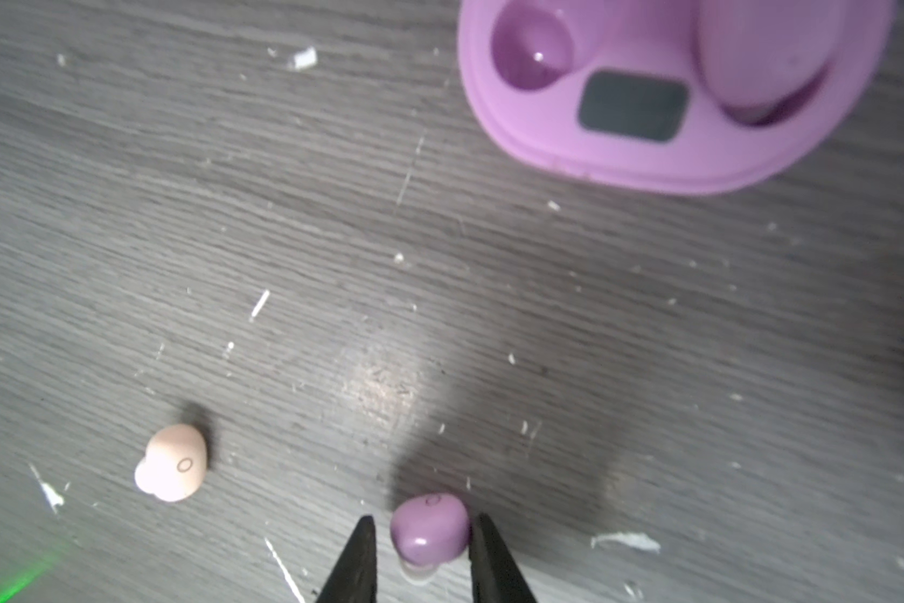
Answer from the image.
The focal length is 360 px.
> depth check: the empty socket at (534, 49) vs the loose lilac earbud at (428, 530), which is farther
The loose lilac earbud.
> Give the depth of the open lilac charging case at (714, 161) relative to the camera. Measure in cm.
5.6cm.
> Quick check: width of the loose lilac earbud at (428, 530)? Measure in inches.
0.8in.
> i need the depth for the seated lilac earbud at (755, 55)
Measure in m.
0.049m.
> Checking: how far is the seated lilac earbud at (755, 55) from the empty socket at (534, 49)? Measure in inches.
1.2in.
